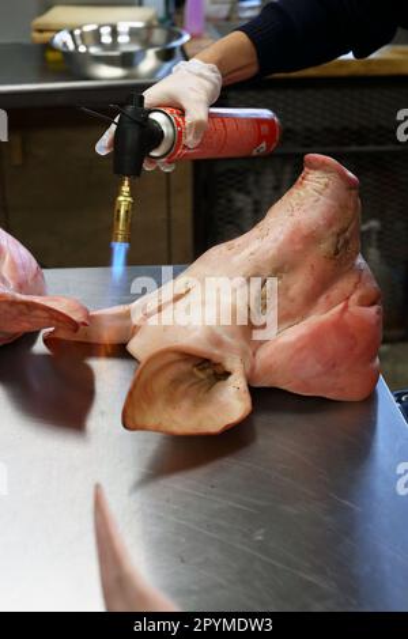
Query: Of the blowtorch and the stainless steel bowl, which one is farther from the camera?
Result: the stainless steel bowl
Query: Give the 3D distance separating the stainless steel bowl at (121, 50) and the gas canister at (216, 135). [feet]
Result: 3.1 feet
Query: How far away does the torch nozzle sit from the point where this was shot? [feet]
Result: 4.8 feet
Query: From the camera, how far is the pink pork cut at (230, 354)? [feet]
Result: 4.7 feet
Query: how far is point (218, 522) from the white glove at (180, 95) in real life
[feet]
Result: 2.1 feet
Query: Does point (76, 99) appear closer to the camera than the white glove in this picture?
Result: no
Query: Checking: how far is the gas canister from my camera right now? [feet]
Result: 5.2 feet
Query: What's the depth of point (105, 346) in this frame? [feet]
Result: 5.0 feet
